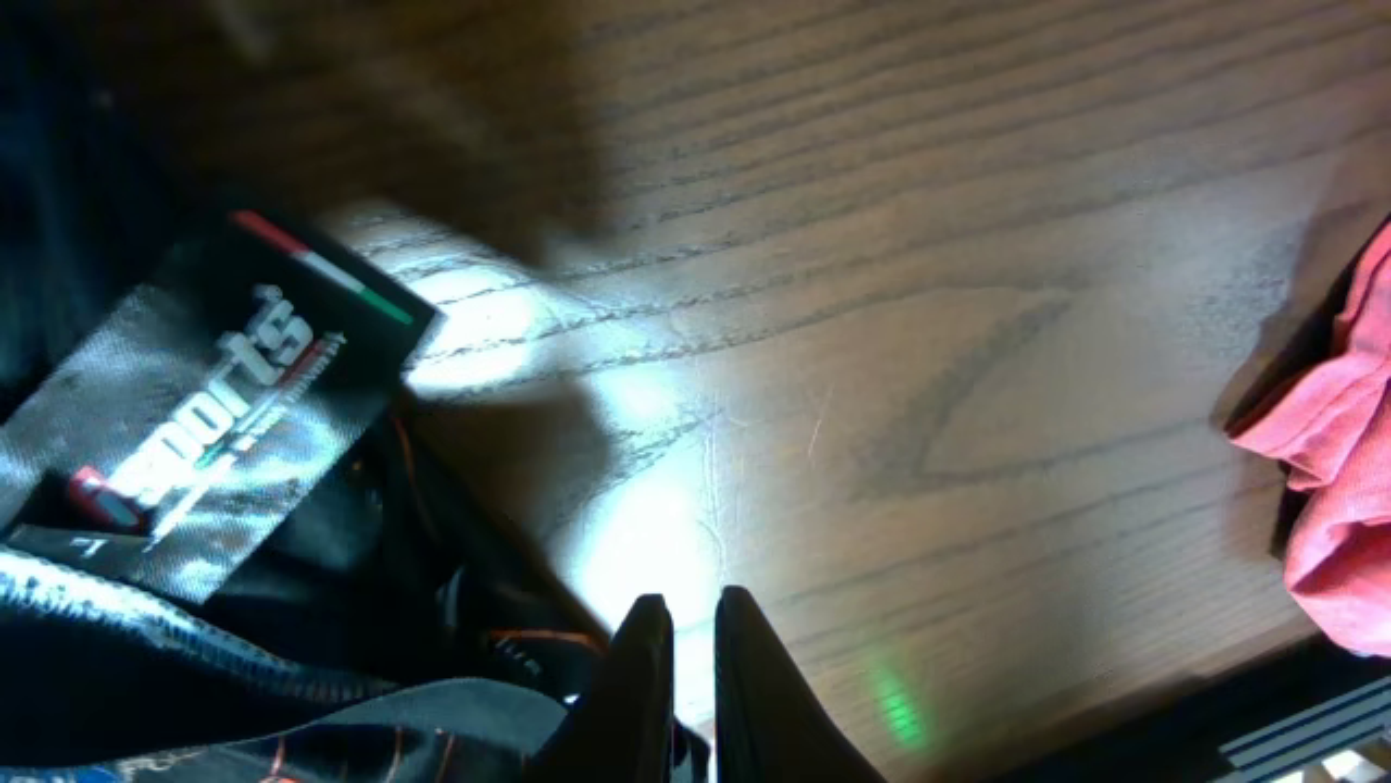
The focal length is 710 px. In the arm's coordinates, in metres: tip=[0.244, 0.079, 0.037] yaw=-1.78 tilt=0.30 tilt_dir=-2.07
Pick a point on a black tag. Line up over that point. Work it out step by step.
Black tag: pixel (205, 405)
Going straight down, the gripper lands at: (613, 440)
Gap right in the picture ≈ -0.063 m
Gap up in the picture ≈ 0.023 m
Picture right, in the arm's axes = (cos(yaw), sin(yaw)) = (cos(-1.78), sin(-1.78)) = (-0.208, -0.978)
Picture up, in the arm's axes = (-sin(yaw), cos(yaw)) = (0.978, -0.208)
Move = gap right × picture right + gap up × picture up = -0.063 × (-0.208, -0.978) + 0.023 × (0.978, -0.208) = (0.036, 0.057) m
New position = tip + move = (0.244, 0.079) + (0.036, 0.057) = (0.280, 0.136) m
Length of the move = √(0.036² + 0.057²) = 0.067 m
Lined up already (within 0.02 m)? 0.067 ≥ 0.02, so no
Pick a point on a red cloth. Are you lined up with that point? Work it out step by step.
Red cloth: pixel (1320, 425)
Going straight down, the gripper lands at: (613, 440)
Gap right in the picture ≈ 0.183 m
Gap up in the picture ≈ -0.021 m, ignoring height (the point only appears above the landing spot because of the viewpoint)
Picture right, in the arm's axes = (cos(yaw), sin(yaw)) = (cos(-1.78), sin(-1.78)) = (-0.208, -0.978)
Picture up, in the arm's axes = (-sin(yaw), cos(yaw)) = (0.978, -0.208)
Move = gap right × picture right + gap up × picture up = 0.183 × (-0.208, -0.978) + (-0.021) × (0.978, -0.208) = (-0.059, -0.175) m
New position = tip + move = (0.244, 0.079) + (-0.059, -0.175) = (0.185, -0.096) m
Length of the move = √((-0.059)² + (-0.175)²) = 0.185 m
Lined up (within 0.02 m)? 0.185 ≥ 0.02, so no
